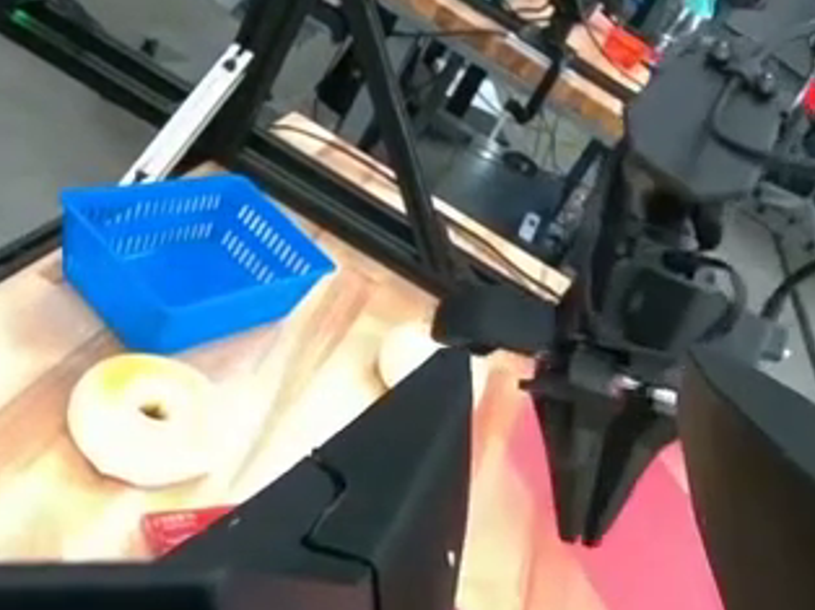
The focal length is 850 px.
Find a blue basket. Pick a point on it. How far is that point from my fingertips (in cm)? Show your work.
Where the fingertips would meet: pixel (595, 398), depth ≈ 10.9 cm
Blue basket: pixel (193, 266), depth ≈ 61.4 cm
Forward = object depth − fingertip depth = 61.4 − 10.9 = 50.5 cm
Right of the fingertips ≈ -24.3 cm
Down from the fingertips ≈ -1.0 cm
Distance = √(forward² + right² + down²) = √(50.5² + (-24.3)² + (-1.0)²) = 56.1 cm
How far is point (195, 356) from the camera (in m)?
0.545
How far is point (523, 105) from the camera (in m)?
1.710
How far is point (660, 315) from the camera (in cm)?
36.7
